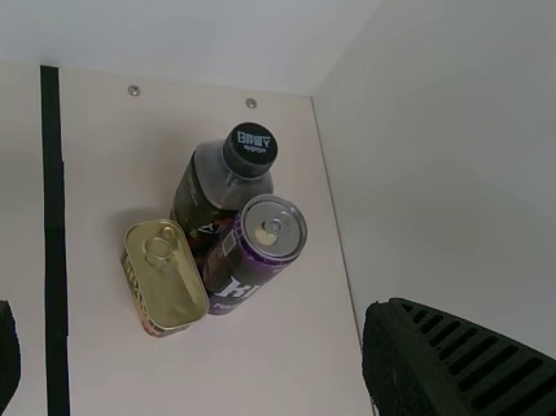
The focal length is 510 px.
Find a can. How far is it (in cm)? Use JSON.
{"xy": [266, 237], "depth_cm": 38.1}
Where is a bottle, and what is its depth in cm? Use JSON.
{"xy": [228, 171], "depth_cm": 40.0}
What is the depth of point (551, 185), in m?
0.35
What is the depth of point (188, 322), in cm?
44.8
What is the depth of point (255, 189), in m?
0.41
